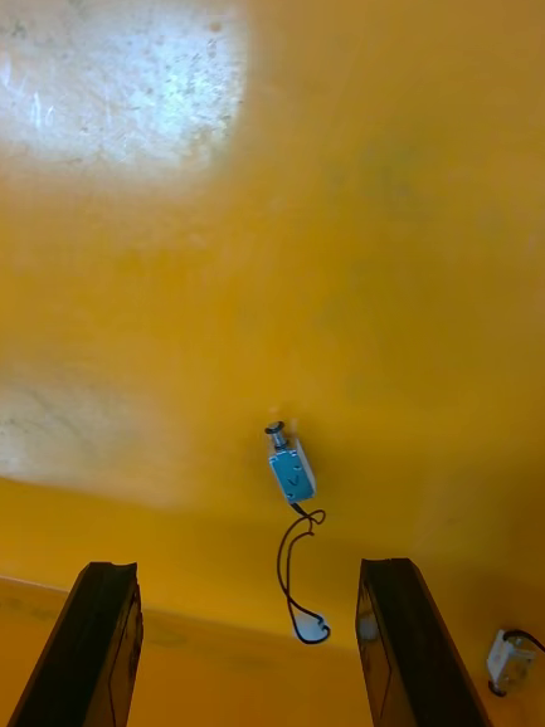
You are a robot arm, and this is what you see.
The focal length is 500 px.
What's the distance from my viewpoint to point x=29, y=5?
A: 55 millimetres B: 84 millimetres C: 129 millimetres D: 197 millimetres
Answer: C
What's the distance from my viewpoint to point x=465, y=472?
A: 89 millimetres B: 177 millimetres
Answer: B
What's the distance from my viewpoint to point x=482, y=657?
A: 64 millimetres B: 207 millimetres C: 115 millimetres D: 36 millimetres
Answer: B
What's the distance from my viewpoint to point x=83, y=99?
A: 560 millimetres B: 277 millimetres C: 137 millimetres D: 1133 millimetres
Answer: C
What's the distance from my viewpoint to point x=448, y=357?
A: 163 millimetres B: 50 millimetres C: 28 millimetres D: 90 millimetres
Answer: A
What's the distance from my viewpoint to point x=407, y=323?
A: 159 millimetres B: 245 millimetres
Answer: A
Depth estimate for point x=130, y=335, please.
A: 163 millimetres B: 91 millimetres C: 292 millimetres D: 523 millimetres
Answer: A
